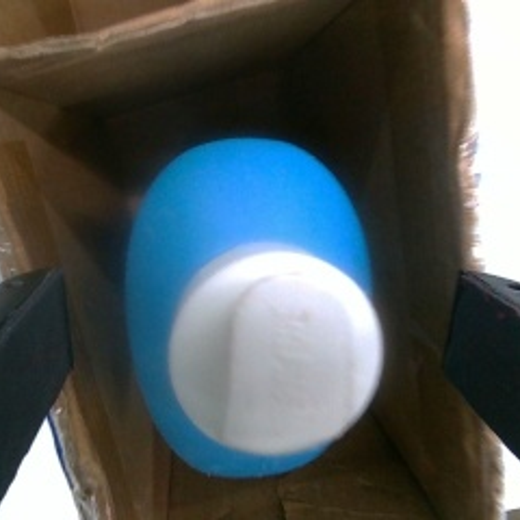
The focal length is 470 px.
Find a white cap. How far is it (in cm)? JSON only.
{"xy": [276, 345], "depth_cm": 7.2}
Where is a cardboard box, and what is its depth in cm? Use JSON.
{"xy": [367, 79], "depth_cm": 12.9}
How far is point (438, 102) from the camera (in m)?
0.098
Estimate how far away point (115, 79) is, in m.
0.133
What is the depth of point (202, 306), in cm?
7.3
